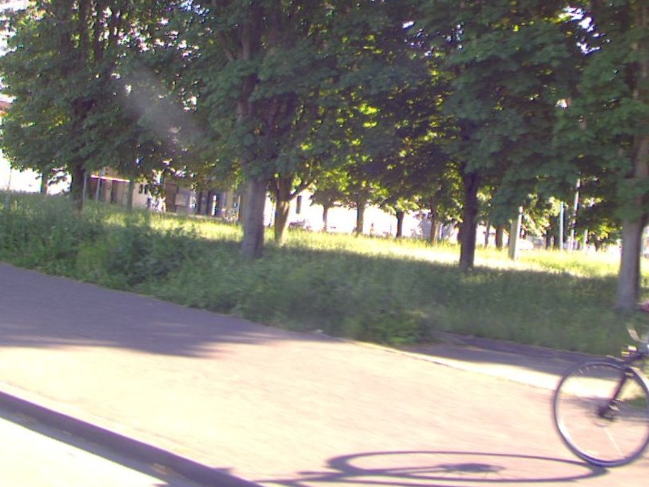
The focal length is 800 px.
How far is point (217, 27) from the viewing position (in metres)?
17.7

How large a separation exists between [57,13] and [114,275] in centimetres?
1293

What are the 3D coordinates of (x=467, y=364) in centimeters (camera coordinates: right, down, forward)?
(160, 129, 896)

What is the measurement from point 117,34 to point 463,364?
19576 millimetres

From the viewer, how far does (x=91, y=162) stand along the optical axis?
2449 cm

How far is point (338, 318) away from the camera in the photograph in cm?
974

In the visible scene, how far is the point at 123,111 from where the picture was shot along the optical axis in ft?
73.1

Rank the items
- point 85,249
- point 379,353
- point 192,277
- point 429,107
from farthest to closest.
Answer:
point 429,107 → point 85,249 → point 192,277 → point 379,353

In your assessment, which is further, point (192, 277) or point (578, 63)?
point (578, 63)

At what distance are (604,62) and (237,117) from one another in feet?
27.5

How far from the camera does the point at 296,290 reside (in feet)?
33.3

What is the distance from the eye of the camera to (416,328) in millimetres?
10510

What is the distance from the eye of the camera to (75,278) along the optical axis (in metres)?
11.9

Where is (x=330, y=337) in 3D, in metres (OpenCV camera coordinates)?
(0.08, 1.04, 9.30)

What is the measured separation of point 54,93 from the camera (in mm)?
23141

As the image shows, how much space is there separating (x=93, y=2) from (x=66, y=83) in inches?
124

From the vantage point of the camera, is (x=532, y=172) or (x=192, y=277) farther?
(x=532, y=172)

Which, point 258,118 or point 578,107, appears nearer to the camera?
point 578,107

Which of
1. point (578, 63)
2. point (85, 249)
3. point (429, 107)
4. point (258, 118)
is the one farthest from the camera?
point (429, 107)

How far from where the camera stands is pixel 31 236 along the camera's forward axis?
13472mm

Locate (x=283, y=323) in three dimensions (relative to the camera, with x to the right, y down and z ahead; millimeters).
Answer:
(-496, 925, 9669)

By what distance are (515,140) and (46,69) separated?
13.6 meters

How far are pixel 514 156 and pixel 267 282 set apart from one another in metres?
7.58
